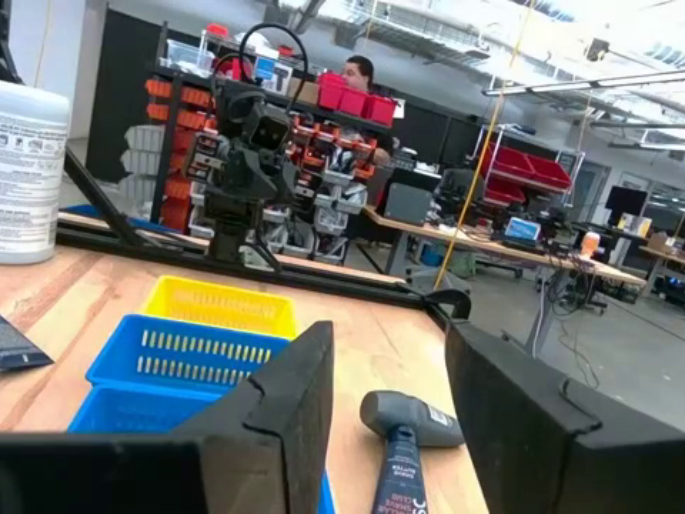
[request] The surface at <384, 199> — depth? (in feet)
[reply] 7.9
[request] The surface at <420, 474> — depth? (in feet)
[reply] 1.2
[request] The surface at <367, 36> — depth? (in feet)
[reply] 16.2
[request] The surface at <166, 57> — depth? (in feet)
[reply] 8.6
